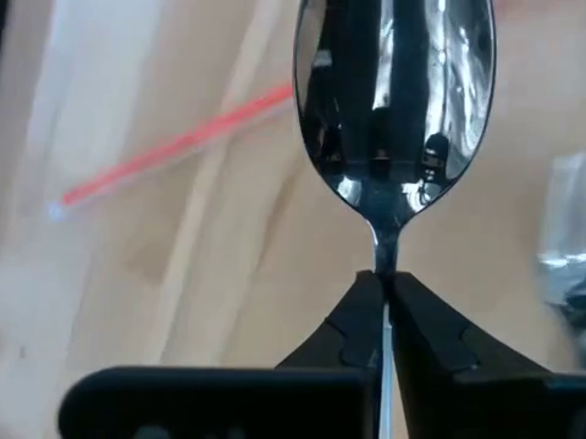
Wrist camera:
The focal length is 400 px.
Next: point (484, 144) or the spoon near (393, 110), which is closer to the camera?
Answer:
The spoon near (393, 110) is in front.
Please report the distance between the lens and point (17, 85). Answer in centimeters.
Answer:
23.4 centimeters, roughly.
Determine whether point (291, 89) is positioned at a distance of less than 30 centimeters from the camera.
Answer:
yep
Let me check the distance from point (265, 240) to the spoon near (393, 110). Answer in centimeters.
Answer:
10.2 centimeters or so.
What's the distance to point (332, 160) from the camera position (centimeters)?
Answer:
Estimated at 9.5 centimeters.
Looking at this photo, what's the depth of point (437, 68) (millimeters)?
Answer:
Point (437, 68) sits about 87 millimeters away.
